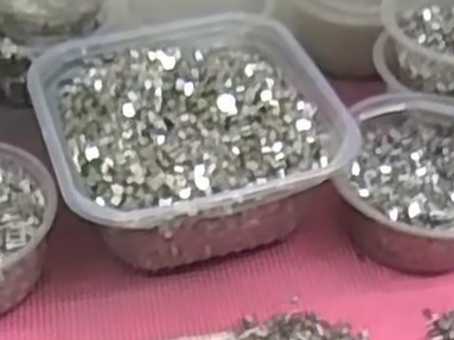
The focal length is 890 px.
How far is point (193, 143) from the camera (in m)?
0.531
